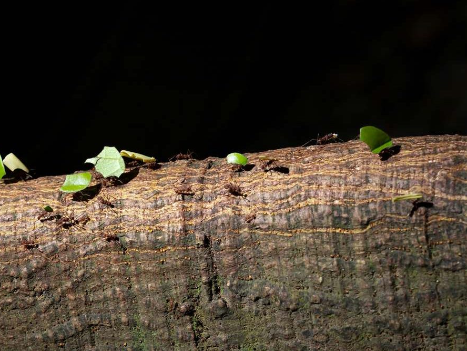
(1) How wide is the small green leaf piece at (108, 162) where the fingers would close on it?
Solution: around 0.014 m
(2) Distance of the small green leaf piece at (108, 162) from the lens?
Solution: around 0.299 m
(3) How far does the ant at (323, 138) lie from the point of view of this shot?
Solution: around 0.297 m
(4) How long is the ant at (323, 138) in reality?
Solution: around 0.014 m
